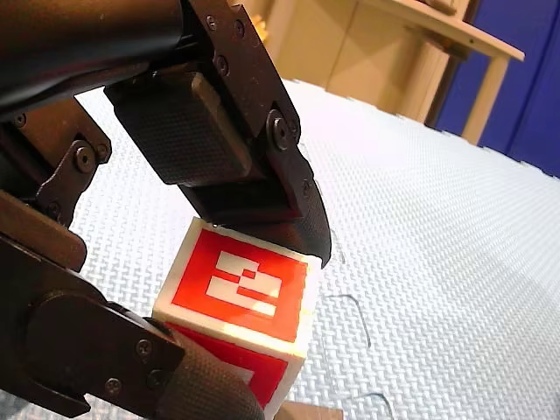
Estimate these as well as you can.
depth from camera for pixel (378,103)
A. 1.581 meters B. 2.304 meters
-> B
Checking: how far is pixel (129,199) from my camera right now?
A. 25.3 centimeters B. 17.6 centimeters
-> A
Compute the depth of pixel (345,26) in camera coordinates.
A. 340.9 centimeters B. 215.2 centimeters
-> B
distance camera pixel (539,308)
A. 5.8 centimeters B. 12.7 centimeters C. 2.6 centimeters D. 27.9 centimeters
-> D
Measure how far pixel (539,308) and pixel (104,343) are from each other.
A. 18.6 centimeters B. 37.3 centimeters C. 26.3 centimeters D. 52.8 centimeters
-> C
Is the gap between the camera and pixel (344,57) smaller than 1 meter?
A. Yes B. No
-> B
